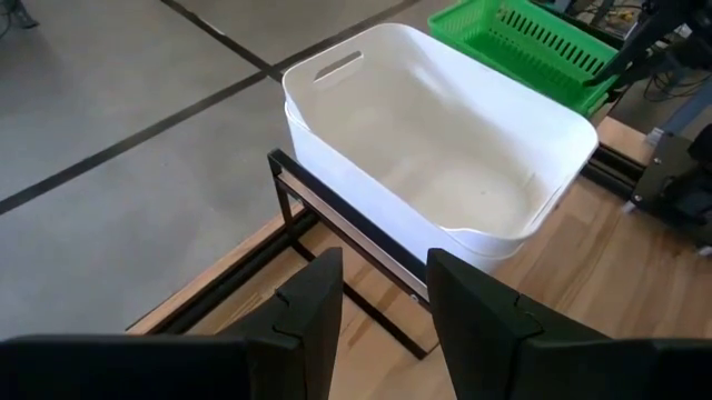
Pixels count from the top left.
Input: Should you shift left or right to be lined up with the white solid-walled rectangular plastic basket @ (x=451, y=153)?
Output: right
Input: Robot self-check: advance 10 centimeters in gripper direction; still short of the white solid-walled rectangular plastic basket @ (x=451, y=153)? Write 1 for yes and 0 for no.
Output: 1
